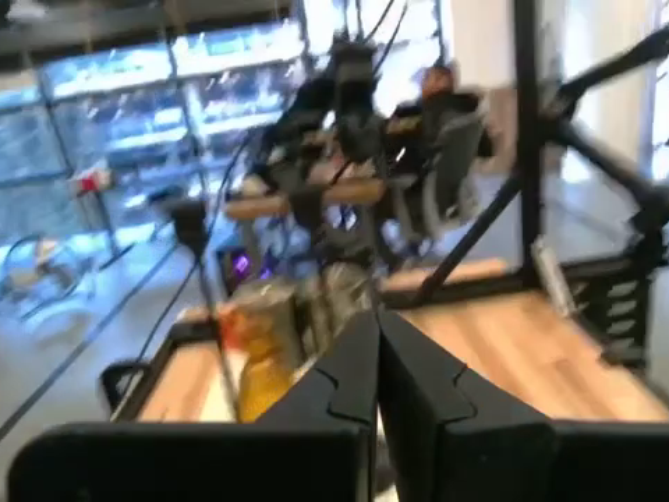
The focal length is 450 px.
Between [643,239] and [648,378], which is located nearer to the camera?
[648,378]

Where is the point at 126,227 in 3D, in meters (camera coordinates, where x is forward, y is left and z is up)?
(4.150, 1.916, 0.211)

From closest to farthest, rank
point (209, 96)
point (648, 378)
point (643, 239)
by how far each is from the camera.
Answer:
1. point (648, 378)
2. point (643, 239)
3. point (209, 96)

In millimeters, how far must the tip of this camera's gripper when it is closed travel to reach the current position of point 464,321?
792

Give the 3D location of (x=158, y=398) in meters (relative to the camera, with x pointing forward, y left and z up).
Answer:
(0.776, 0.305, -0.255)

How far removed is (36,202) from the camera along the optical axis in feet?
13.498

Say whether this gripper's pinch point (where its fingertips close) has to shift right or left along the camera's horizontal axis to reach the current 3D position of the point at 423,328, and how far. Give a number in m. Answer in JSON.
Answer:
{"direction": "right", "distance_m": 0.158}

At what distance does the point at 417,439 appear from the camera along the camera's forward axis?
0.230 ft

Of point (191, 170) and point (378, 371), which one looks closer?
point (378, 371)

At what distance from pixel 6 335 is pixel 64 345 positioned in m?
0.745

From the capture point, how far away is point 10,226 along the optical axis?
4.161 metres

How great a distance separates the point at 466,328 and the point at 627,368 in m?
0.262

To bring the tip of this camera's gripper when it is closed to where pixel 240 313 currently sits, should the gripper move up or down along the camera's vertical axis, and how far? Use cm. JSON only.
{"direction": "down", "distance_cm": 4.8}

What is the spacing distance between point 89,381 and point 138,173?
199.3 centimetres

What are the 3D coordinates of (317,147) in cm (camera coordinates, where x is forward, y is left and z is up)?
(67.8, 2.6, 15.5)

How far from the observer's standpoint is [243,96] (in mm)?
3723

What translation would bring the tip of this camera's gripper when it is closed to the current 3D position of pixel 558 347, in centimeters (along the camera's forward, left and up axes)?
(61.4, -35.1, -13.6)

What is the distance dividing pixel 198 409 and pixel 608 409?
59.9 centimetres

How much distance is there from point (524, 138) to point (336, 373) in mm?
864

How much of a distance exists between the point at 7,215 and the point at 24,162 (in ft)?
1.760

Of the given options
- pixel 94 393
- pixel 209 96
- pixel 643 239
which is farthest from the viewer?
pixel 209 96

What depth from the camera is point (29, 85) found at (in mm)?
3804

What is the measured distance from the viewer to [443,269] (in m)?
0.915

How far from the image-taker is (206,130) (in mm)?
3821

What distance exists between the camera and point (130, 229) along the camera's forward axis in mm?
4144

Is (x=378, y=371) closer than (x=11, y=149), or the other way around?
(x=378, y=371)

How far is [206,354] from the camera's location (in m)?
0.899
